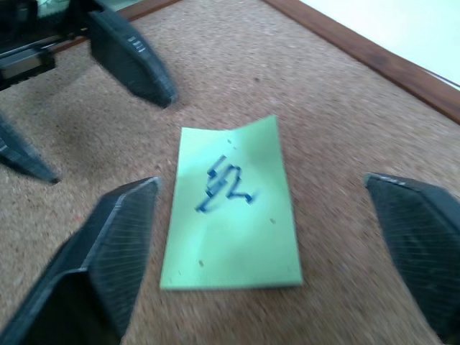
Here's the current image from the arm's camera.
### I need the width of the green note. Tell me briefly.
Approximately 53 mm.

